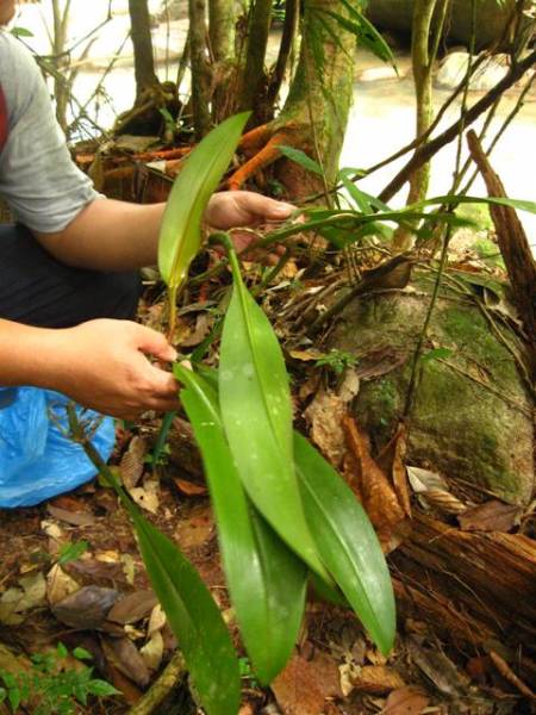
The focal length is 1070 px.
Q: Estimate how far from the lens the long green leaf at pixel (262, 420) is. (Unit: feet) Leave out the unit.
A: 2.9
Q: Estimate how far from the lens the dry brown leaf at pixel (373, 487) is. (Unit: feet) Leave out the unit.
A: 4.0
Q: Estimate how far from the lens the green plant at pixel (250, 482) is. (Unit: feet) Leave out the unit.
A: 2.8
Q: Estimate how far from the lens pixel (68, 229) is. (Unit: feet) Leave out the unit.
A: 4.2
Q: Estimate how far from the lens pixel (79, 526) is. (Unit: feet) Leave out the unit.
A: 4.4
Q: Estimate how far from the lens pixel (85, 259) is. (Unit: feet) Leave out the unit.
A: 4.3
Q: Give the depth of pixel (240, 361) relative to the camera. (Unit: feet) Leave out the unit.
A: 3.1
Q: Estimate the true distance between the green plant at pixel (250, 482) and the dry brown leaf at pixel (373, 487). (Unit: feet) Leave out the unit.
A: 1.2
